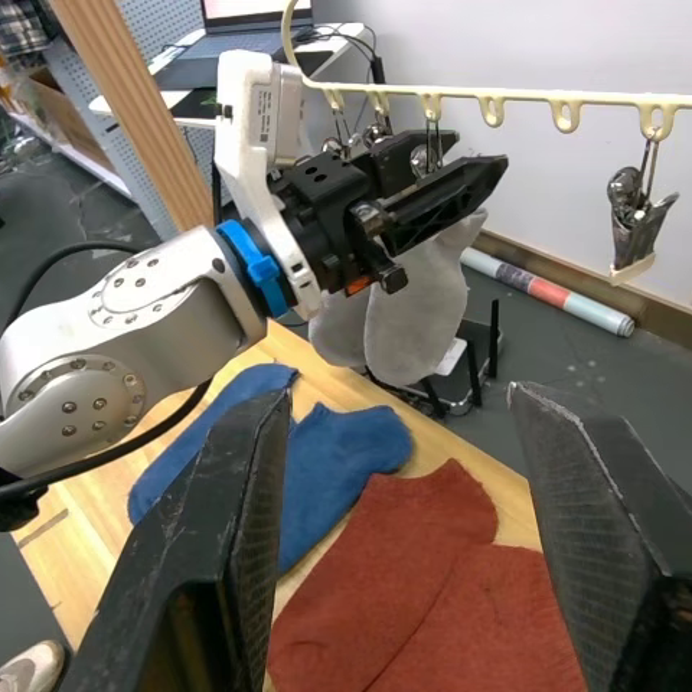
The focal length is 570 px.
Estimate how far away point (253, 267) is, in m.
0.239
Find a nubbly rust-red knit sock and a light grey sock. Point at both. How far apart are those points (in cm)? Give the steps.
Nubbly rust-red knit sock: pixel (362, 601), depth ≈ 35.6 cm
Light grey sock: pixel (411, 325), depth ≈ 37.1 cm
Gap in the image plane ≈ 17.8 cm
Depth gap = 37.1 − 35.6 = 1.5 cm
Straight-line distance = √(gap in the image plane² + depth gap²) = √(17.8² + 1.5²) = 17.9 cm
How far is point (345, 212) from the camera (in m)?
0.249
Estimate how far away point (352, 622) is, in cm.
34.8
